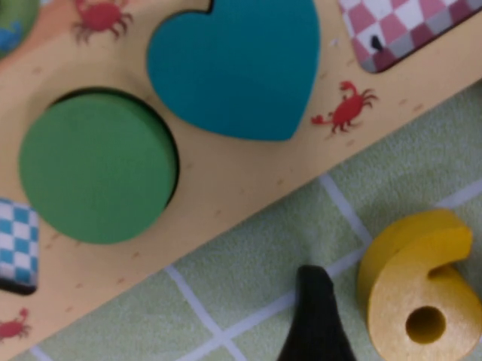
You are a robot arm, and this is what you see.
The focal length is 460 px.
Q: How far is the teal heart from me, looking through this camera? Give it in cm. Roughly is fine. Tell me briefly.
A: Looks like 10 cm.
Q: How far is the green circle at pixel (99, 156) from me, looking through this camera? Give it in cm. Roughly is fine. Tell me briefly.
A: Looks like 10 cm.
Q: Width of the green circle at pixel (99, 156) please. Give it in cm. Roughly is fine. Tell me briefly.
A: 3 cm, roughly.
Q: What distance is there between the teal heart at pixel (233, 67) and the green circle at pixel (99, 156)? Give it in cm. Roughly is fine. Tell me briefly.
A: Approximately 4 cm.
